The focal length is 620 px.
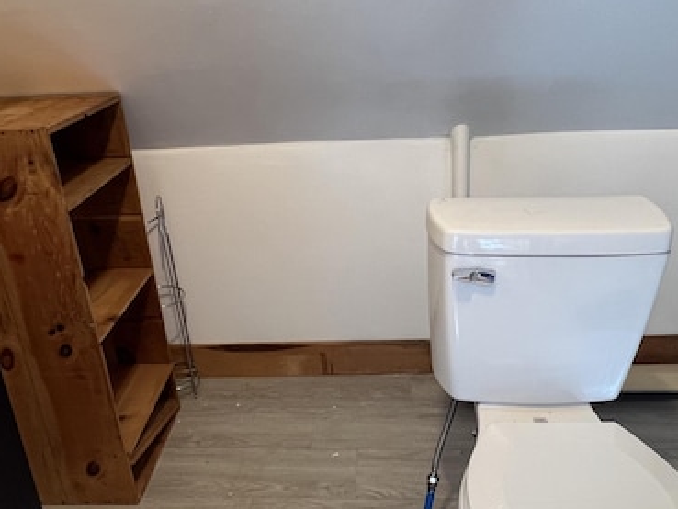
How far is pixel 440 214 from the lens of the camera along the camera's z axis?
4.27 feet

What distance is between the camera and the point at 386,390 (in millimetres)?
2034

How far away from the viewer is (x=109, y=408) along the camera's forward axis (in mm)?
1523

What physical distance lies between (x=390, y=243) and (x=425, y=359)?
430 millimetres

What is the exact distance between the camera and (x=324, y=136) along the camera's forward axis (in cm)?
183

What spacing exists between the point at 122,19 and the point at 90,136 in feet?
1.53

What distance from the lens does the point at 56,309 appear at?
1422 millimetres

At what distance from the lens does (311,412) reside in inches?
76.7

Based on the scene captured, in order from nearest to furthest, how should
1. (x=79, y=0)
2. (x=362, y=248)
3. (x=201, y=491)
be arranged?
(x=79, y=0) < (x=201, y=491) < (x=362, y=248)

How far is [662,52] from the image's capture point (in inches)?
58.5

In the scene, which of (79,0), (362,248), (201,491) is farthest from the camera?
(362,248)

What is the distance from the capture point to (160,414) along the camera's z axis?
1.89m

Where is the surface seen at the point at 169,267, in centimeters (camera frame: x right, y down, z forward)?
(-55, 4, 202)

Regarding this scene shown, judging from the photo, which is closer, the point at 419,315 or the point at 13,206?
the point at 13,206

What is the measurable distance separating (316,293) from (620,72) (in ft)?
3.52

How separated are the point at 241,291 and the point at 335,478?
2.23 ft

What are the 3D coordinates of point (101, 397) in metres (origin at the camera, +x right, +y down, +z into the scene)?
(-0.58, 0.35, 1.51)

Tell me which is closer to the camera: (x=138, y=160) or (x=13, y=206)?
(x=13, y=206)

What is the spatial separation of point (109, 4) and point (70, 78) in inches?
12.8

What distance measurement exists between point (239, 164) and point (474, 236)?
2.92 feet

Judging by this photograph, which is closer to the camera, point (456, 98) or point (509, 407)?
point (509, 407)

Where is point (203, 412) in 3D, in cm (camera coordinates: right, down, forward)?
(-44, 51, 198)

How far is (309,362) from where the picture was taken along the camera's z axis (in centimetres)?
212
